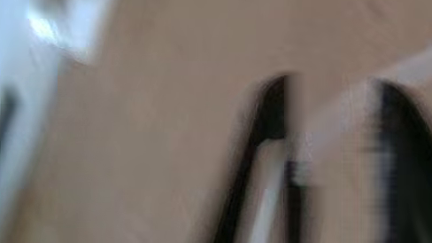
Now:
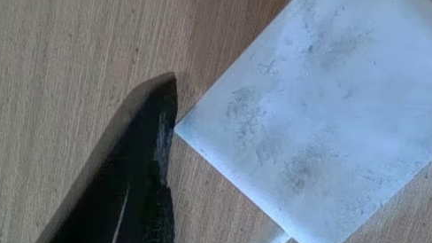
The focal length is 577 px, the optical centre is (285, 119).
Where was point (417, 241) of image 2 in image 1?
out of view
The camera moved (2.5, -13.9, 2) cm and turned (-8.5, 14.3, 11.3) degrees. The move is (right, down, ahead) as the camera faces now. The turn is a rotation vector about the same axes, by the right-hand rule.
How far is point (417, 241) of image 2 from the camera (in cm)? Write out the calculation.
Same point in image 1: out of view, so can't triangulate
Depth by eye ≈ 17.6 cm
